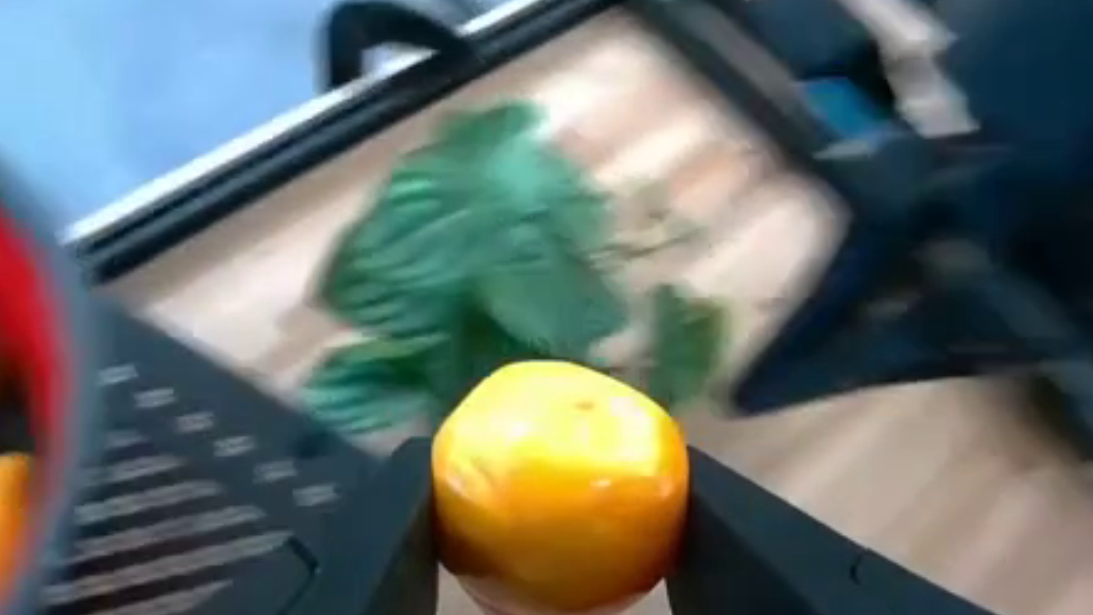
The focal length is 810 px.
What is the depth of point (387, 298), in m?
0.325
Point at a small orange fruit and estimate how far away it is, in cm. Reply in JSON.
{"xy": [561, 484], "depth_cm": 8.3}
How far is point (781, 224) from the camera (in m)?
0.501
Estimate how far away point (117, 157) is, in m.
1.462
